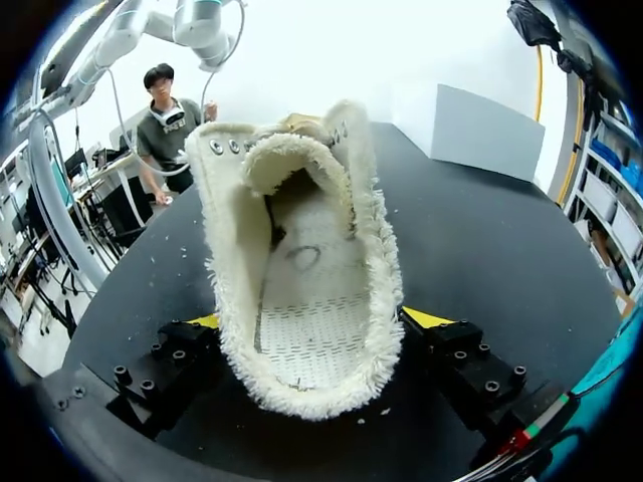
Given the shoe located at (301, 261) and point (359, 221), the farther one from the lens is the shoe located at (301, 261).
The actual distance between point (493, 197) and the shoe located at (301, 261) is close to 28.1 cm.
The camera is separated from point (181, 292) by 12.7 cm.
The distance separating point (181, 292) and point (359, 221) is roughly 13.3 cm.
